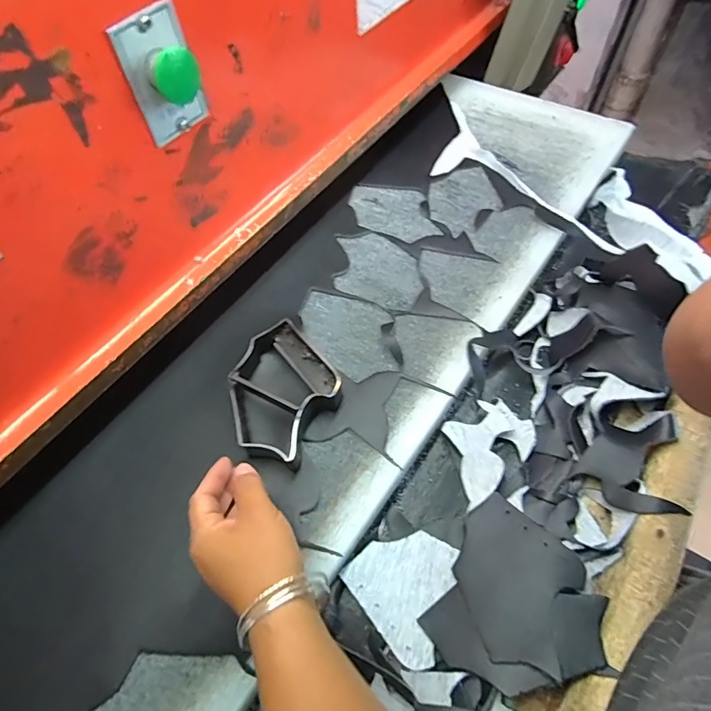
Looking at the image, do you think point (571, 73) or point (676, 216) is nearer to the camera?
point (676, 216)

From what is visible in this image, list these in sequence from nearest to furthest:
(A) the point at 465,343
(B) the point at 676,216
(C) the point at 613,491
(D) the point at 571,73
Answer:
(C) the point at 613,491, (A) the point at 465,343, (B) the point at 676,216, (D) the point at 571,73

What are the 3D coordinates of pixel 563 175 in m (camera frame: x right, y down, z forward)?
(0.296, -0.256, 0.650)

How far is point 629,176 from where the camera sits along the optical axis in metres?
0.660

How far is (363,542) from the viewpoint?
0.421 metres

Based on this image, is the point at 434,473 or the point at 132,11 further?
the point at 434,473

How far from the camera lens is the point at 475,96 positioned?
0.774 metres

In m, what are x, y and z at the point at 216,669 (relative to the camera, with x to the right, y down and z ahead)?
(-0.106, 0.240, 0.350)

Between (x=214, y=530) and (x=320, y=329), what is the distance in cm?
26.0

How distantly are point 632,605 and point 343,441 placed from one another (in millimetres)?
266

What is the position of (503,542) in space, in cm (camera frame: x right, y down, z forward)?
(13.0, 16.4, 40.1)

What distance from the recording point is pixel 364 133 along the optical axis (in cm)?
61.5

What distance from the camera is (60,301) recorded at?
1.256 ft

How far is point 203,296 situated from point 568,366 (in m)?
0.405

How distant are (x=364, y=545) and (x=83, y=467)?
284mm

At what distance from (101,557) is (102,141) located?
346mm

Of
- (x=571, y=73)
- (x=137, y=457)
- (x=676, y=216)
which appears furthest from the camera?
(x=571, y=73)

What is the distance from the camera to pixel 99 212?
1.239 ft

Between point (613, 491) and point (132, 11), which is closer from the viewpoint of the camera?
point (132, 11)

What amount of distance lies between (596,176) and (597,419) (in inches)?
15.53

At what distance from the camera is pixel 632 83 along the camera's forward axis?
5.329ft

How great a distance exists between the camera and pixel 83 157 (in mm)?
347

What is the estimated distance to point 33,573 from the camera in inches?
15.67
